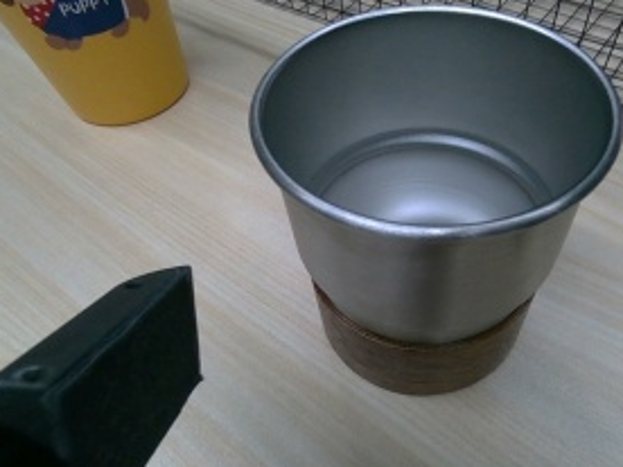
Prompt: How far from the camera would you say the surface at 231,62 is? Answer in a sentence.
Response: Seen from the camera, the surface at 231,62 lies at a depth of 278 millimeters.

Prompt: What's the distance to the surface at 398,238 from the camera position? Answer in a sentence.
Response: The surface at 398,238 lies at roughly 84 millimeters from the camera.

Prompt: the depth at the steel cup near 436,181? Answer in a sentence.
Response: In this image, the depth of the steel cup near 436,181 is roughly 149 millimeters.

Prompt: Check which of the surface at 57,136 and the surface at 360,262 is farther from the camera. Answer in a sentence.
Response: Of the surface at 57,136 and the surface at 360,262, the one sitting further away is the surface at 57,136.

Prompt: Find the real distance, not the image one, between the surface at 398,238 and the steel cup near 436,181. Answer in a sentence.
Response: The direct distance between the surface at 398,238 and the steel cup near 436,181 works out to 72 millimeters.

